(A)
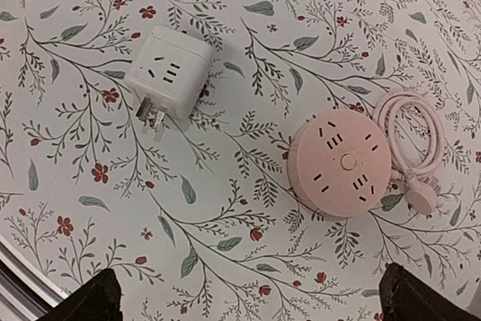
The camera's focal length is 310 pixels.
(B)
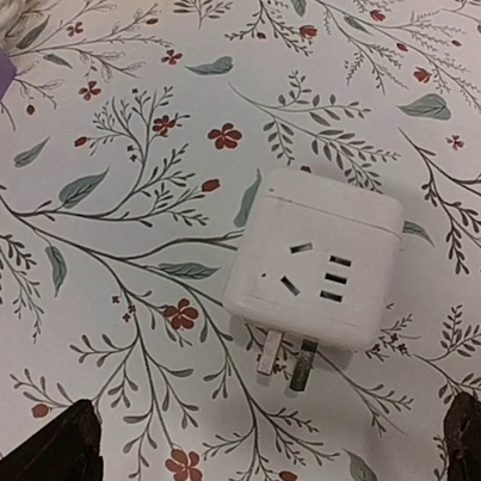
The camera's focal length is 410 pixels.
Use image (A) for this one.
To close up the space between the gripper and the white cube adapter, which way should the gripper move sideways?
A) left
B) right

A) left

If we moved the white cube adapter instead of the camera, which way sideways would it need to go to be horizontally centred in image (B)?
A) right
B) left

B) left

